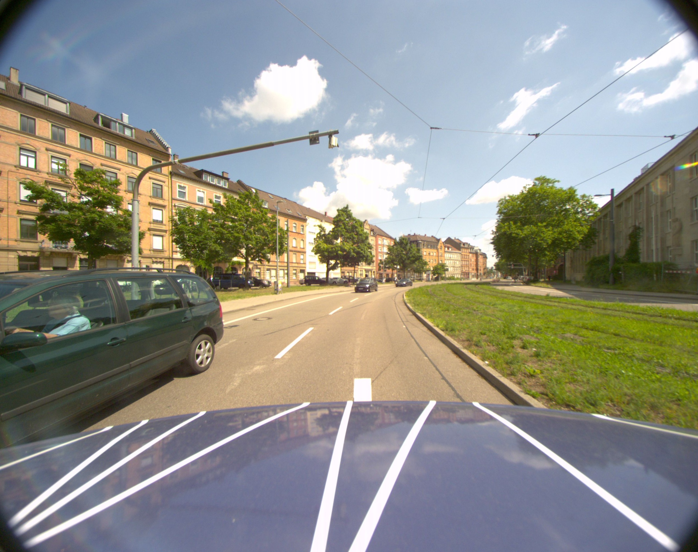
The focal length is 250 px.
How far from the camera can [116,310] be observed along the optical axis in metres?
2.90

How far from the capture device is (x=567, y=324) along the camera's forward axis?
7.71 m

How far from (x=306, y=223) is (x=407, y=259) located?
85.4 ft

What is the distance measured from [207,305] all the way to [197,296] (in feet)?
0.80

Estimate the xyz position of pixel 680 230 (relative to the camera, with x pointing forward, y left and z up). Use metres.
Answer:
(21.29, -28.66, 4.15)

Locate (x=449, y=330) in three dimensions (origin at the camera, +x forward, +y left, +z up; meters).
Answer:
(6.78, -2.74, -1.41)

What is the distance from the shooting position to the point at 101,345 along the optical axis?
2.63 metres

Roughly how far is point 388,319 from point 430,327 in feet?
8.13

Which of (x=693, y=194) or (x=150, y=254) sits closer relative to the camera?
(x=693, y=194)

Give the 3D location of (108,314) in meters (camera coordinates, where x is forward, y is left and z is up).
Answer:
(2.87, 2.83, -0.41)

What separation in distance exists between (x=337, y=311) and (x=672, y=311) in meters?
14.6

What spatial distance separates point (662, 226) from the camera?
24380mm

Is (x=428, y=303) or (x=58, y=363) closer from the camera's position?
(x=58, y=363)

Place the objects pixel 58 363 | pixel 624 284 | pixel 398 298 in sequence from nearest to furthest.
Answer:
pixel 58 363 → pixel 398 298 → pixel 624 284

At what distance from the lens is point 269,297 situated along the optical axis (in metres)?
20.1

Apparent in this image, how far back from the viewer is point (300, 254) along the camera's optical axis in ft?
179

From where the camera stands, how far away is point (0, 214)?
73.7ft

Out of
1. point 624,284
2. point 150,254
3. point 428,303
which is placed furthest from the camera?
point 150,254

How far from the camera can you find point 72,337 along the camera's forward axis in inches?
104

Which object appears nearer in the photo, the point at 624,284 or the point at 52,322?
the point at 52,322

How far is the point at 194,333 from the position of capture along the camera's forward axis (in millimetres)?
3995

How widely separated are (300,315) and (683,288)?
23402mm

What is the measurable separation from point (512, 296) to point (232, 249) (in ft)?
81.0
